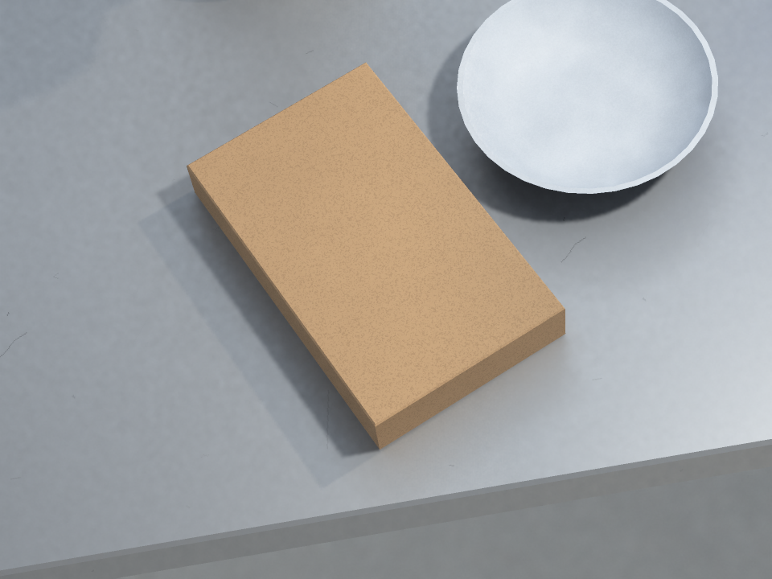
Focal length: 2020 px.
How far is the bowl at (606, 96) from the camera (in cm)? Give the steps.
Actual size ≈ 12.9 cm
Edges: (457, 96), (716, 96)
Apparent size = 716 − 457 = 259 px
Distance from the camera = focal length × actual size ÷ apparent size = 2020 × 12.9 ÷ 259 = 100.6 cm
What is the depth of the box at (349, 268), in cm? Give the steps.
Actual size ≈ 11.0 cm
Edges: (284, 315), (465, 185)
Apparent size = √((465 − 284)² + (315 − 185)²) = 223 px
Distance from the camera = focal length × actual size ÷ apparent size = 2020 × 11.0 ÷ 223 = 99.6 cm
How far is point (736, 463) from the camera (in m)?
0.957
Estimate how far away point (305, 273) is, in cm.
97.6
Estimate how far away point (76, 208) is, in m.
1.037
